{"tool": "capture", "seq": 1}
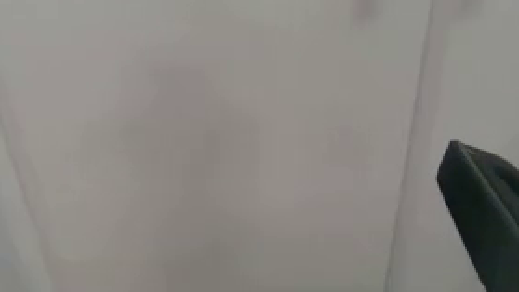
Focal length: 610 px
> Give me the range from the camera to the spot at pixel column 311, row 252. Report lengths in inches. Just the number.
28.4
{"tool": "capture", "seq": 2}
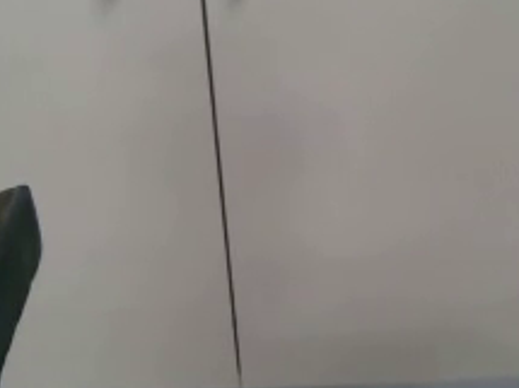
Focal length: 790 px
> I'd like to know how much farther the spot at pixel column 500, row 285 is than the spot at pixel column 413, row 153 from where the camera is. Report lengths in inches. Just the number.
3.8
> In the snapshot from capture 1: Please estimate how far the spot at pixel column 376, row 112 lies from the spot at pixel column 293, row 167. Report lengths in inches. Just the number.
4.0
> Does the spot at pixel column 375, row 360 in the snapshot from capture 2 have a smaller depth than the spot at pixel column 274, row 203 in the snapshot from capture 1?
No.
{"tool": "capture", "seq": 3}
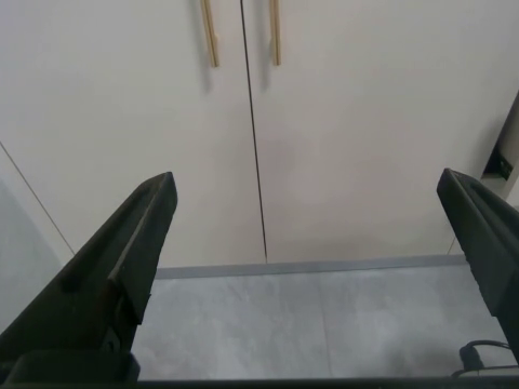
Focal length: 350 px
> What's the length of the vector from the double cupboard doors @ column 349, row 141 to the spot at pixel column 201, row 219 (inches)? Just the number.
13.0
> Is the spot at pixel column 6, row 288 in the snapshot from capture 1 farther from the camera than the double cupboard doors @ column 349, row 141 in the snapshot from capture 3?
Yes.
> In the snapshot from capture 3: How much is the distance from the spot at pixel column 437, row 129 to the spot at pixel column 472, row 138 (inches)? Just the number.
2.7
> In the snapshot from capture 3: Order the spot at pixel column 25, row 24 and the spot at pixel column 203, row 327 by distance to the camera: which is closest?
spot at pixel column 25, row 24
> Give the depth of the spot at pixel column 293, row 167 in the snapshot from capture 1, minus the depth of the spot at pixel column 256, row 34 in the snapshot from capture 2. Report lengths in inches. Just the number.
3.7
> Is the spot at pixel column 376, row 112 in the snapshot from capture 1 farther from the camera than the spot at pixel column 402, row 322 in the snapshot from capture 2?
No.
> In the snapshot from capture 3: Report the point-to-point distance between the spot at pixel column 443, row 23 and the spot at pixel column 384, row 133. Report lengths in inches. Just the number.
7.0
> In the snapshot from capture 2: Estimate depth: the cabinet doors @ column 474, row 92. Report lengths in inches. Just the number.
23.0
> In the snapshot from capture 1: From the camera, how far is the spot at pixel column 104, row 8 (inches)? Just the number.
21.2
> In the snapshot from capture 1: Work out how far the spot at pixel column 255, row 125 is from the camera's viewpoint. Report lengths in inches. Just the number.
24.2
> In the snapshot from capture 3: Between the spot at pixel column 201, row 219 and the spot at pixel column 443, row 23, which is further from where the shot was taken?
spot at pixel column 201, row 219
